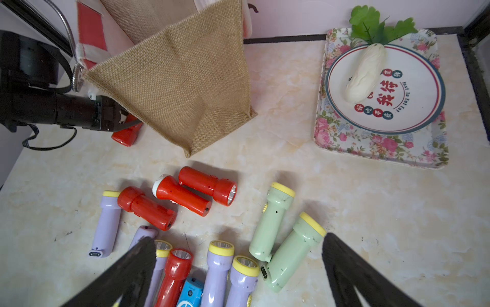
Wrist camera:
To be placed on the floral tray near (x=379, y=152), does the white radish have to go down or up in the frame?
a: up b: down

b

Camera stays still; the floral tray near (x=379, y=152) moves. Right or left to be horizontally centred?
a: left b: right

a

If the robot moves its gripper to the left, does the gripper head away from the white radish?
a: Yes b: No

a

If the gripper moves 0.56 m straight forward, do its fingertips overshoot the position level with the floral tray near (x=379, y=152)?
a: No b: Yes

b

